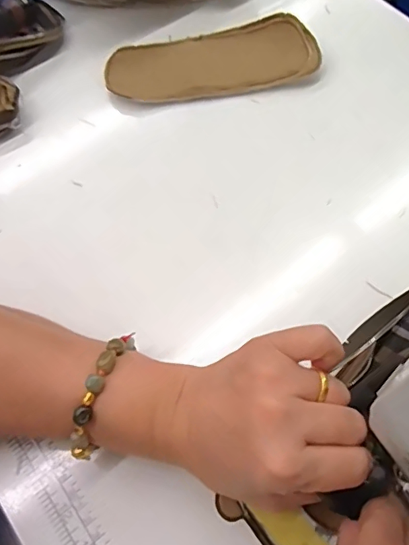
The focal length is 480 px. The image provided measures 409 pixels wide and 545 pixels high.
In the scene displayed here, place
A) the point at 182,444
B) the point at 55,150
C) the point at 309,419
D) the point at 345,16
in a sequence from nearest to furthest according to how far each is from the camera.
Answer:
the point at 309,419
the point at 182,444
the point at 55,150
the point at 345,16

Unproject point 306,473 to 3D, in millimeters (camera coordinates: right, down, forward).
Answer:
(48, 93, 218)

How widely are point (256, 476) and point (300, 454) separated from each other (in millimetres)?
23

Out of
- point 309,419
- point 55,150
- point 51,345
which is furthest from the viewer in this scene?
point 55,150

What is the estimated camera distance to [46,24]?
18.85 inches

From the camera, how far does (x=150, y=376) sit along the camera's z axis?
0.281m

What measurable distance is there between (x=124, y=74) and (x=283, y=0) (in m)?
0.196

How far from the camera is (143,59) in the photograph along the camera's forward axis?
0.458m

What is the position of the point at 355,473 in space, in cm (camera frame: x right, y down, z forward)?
(7.4, 9.9, 22.8)

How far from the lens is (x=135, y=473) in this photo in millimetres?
300

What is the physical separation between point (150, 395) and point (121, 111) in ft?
0.898

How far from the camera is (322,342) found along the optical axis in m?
0.247

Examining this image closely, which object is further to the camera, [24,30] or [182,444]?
[24,30]

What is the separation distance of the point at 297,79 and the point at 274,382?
0.315 m

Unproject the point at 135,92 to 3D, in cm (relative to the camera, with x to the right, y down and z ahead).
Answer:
(-6.2, -16.5, 44.3)

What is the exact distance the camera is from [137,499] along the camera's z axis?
0.293 m

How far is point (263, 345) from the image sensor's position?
0.253m

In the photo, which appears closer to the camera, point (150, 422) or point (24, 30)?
point (150, 422)

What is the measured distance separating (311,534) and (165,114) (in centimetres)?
35.0

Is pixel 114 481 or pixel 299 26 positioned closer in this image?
pixel 114 481

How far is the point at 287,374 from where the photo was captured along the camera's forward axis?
23.9cm

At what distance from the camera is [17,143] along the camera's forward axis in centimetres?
43.2

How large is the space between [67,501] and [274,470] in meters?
0.148
